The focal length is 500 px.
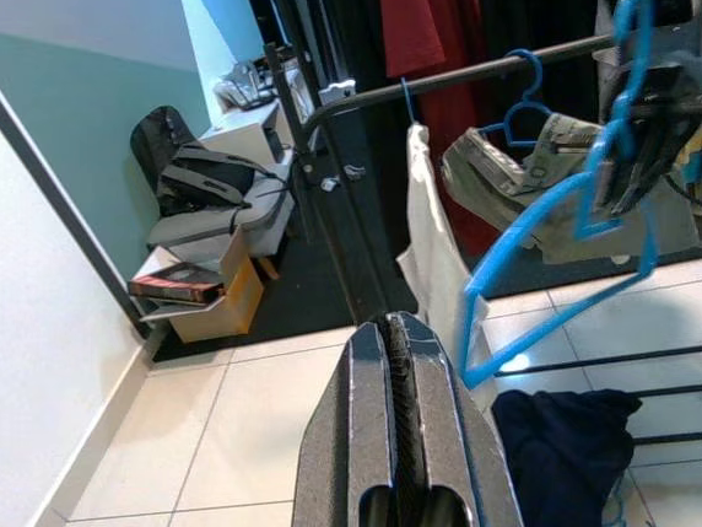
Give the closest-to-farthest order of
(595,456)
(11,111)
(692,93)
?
1. (692,93)
2. (595,456)
3. (11,111)

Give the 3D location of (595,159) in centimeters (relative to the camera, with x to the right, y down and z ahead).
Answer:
(16.2, -6.9, 32.7)

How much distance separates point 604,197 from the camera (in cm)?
33.9

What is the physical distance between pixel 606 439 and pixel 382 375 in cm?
103.8

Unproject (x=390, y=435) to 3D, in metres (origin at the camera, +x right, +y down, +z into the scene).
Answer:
(0.006, 0.025, 0.072)

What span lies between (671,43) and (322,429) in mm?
370

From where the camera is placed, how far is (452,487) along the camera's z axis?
6.5 centimetres

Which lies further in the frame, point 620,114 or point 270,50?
point 270,50

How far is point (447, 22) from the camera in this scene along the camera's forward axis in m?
0.812

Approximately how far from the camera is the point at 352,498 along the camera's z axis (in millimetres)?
64

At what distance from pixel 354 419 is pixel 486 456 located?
0.020 meters

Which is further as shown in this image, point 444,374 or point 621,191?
point 621,191

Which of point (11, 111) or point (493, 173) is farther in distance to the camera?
point (11, 111)

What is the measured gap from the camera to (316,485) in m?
0.068

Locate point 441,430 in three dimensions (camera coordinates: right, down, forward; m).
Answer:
(0.013, 0.024, 0.072)

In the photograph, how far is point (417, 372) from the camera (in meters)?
0.081

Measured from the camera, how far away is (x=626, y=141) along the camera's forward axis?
32.4 centimetres

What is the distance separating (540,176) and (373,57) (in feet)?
1.305

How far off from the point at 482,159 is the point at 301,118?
309 millimetres

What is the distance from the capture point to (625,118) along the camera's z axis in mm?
322

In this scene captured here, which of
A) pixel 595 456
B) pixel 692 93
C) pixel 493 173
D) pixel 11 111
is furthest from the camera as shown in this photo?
pixel 11 111

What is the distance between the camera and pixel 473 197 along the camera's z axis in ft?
2.108

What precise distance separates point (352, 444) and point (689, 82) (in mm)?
359
